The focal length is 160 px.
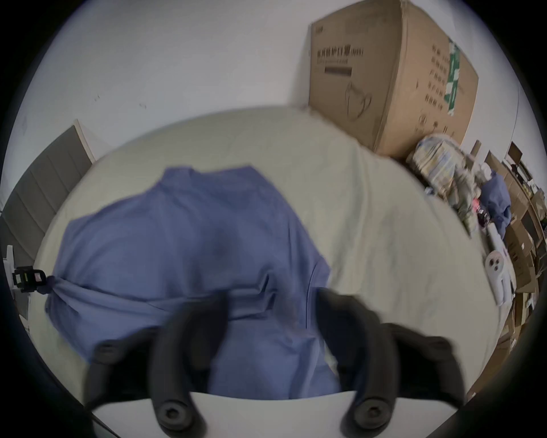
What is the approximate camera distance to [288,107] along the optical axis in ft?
2.25

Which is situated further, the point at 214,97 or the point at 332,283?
the point at 214,97

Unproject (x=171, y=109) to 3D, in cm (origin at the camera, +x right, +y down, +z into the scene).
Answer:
(-55.1, -59.6, 62.6)

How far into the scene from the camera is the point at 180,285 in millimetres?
177

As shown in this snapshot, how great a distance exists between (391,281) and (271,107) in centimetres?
86.1

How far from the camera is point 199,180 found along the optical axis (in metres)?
0.24

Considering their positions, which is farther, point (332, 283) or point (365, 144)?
point (365, 144)

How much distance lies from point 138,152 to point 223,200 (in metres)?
0.56

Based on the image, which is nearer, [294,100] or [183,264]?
[183,264]

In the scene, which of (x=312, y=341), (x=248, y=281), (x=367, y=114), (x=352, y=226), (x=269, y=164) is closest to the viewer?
(x=312, y=341)

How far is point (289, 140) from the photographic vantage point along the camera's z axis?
390 mm

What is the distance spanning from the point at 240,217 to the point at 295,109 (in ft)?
2.32

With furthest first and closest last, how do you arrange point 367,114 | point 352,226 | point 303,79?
point 303,79
point 367,114
point 352,226

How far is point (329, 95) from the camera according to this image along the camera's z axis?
0.51 m

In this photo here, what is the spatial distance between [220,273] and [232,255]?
2.8 cm

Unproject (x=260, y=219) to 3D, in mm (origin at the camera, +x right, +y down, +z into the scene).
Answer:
(-17, 0, 212)

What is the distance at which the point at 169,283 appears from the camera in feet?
0.58

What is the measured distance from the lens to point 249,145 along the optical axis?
0.38m

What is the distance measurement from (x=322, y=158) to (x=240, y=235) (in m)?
0.25

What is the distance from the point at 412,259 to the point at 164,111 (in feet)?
3.68

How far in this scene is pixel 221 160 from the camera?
331mm

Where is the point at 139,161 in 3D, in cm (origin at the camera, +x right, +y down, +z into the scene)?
(-43.5, -18.7, 38.6)

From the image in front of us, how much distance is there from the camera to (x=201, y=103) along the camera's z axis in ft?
2.14
